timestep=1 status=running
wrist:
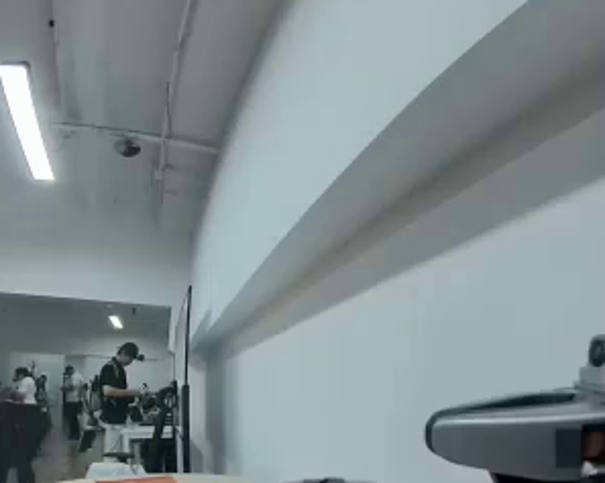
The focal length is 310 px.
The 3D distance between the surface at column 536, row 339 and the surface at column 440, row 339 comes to 7 inches.
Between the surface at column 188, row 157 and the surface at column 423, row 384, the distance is 113 inches.
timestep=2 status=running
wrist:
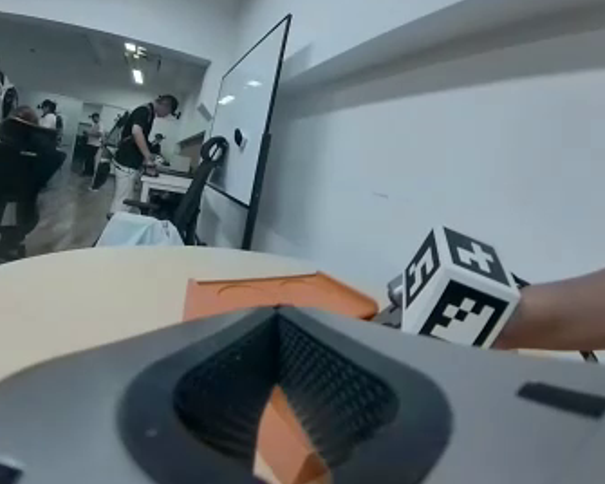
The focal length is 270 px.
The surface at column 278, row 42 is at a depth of 39 inches.
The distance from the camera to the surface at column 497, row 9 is 17 inches.
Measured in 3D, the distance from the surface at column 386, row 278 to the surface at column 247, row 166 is 29 inches.
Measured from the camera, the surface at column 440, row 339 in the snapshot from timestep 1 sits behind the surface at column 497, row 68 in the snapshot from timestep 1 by 5 inches.
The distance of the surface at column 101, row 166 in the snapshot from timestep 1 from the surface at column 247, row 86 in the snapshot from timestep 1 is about 78 inches.
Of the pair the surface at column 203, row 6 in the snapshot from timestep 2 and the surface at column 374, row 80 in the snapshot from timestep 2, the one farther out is the surface at column 203, row 6 in the snapshot from timestep 2.
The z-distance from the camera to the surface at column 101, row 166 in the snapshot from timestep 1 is 119 inches.
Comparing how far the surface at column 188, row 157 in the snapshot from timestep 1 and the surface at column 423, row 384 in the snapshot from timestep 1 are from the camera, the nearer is the surface at column 423, row 384 in the snapshot from timestep 1.
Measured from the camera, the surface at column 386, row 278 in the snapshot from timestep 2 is 35 inches away.
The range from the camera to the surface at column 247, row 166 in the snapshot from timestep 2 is 46 inches.
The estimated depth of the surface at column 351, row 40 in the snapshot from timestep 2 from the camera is 31 inches.
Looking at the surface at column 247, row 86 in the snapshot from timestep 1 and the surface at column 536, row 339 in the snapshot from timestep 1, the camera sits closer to the surface at column 536, row 339 in the snapshot from timestep 1.
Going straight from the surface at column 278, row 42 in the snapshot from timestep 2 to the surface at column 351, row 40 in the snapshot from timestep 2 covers 15 inches.
